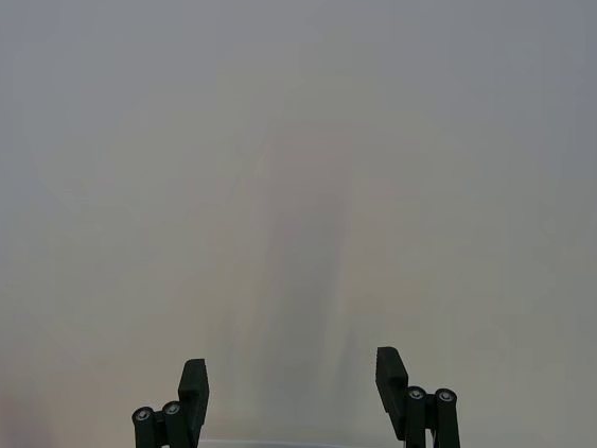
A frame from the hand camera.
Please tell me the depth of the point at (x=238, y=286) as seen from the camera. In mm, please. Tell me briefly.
Depth: 257 millimetres.
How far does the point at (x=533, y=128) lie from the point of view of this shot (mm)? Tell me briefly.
Depth: 205 millimetres.
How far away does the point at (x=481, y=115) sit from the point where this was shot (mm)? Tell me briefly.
Roughly 203 millimetres.
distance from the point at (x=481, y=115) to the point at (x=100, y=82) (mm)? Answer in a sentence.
My estimate is 187 millimetres.
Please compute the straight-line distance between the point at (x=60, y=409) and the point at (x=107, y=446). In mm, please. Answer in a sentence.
I get 53 millimetres.
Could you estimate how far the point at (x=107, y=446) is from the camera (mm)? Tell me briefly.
Close to 342 millimetres.
